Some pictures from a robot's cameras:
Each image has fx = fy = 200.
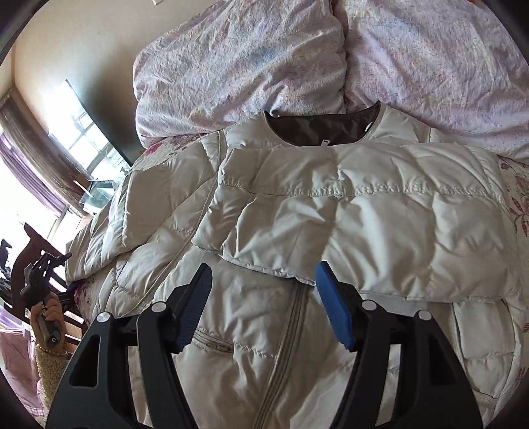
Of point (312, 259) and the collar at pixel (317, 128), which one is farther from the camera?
the collar at pixel (317, 128)
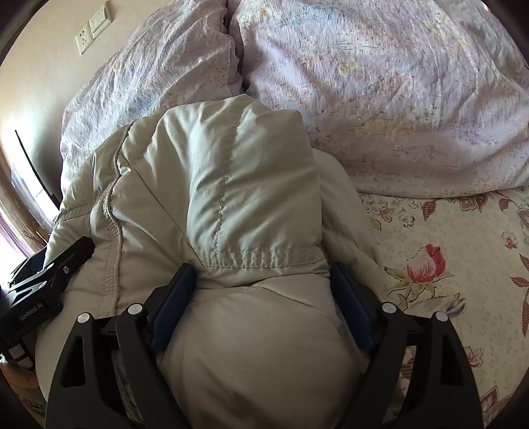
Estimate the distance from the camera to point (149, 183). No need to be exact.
roughly 0.12 meters
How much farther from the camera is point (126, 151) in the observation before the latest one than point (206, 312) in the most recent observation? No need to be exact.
0.78 meters
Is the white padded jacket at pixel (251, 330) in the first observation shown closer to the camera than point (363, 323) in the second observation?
no
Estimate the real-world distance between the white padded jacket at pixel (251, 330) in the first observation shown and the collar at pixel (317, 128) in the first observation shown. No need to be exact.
roughly 0.29 meters
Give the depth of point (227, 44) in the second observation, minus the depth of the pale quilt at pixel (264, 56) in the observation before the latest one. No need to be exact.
-0.11 meters
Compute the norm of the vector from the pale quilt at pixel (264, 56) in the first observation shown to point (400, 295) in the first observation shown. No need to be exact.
roughly 0.40 meters
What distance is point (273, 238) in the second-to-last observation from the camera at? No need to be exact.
roughly 0.18 meters
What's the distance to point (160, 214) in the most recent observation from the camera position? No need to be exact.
roughly 0.12 meters
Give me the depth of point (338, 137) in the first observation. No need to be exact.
roughly 0.28 meters
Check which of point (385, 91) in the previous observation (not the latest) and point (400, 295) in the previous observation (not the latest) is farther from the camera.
point (385, 91) in the previous observation (not the latest)
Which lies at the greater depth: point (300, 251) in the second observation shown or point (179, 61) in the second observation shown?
point (179, 61) in the second observation shown
